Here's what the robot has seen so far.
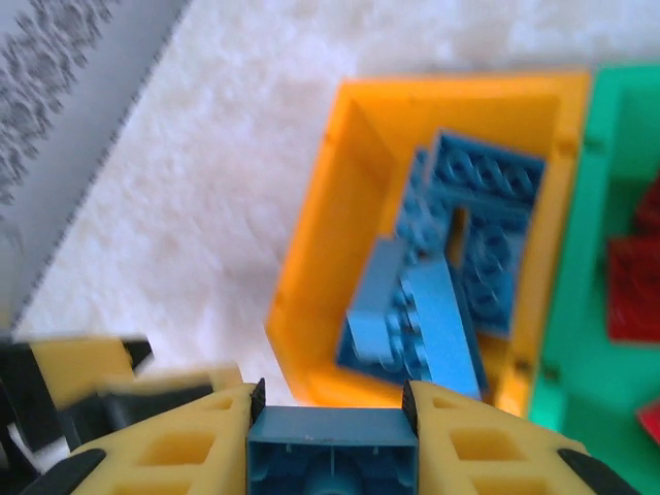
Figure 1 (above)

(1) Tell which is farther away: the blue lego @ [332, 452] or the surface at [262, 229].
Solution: I think the surface at [262, 229].
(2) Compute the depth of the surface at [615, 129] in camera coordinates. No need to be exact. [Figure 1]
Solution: 154 millimetres from the camera.
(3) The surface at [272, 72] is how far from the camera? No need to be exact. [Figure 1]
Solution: I'd say 366 millimetres.
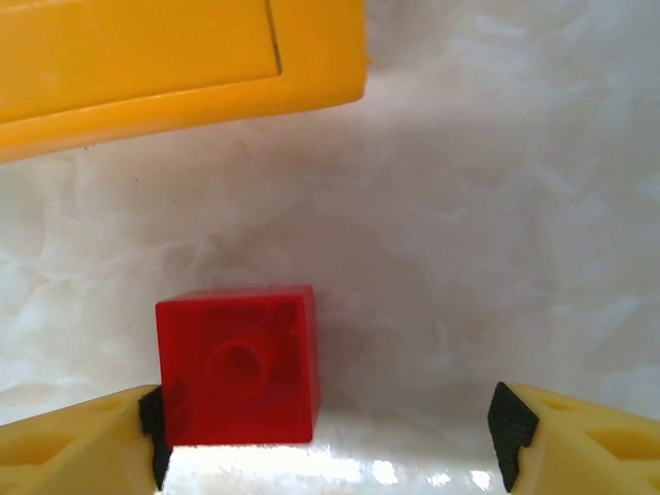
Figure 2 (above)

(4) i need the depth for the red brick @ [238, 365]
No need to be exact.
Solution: The depth is 87 millimetres.
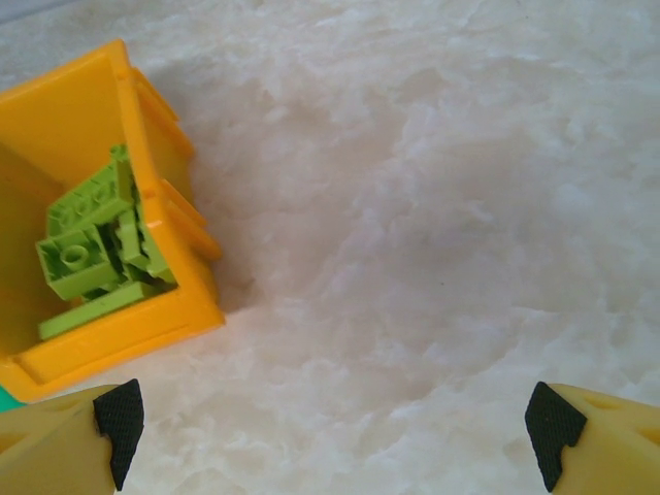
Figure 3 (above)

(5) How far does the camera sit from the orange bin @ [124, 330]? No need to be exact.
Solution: 209 millimetres, roughly.
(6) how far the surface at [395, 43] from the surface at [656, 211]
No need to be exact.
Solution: The distance is about 201 millimetres.
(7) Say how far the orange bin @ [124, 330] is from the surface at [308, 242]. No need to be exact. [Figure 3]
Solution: 113 millimetres
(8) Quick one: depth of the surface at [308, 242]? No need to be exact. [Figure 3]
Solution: I'd say 252 millimetres.
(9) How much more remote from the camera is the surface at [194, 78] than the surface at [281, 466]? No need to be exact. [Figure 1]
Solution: Estimated 341 millimetres.
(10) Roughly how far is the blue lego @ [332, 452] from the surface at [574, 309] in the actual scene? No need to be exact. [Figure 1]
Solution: It's about 112 millimetres.
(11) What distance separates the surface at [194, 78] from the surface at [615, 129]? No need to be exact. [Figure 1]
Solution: approx 388 millimetres
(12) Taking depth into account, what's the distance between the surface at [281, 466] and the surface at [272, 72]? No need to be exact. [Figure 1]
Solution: Roughly 356 millimetres in a straight line.
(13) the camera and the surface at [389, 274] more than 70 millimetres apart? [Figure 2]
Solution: yes
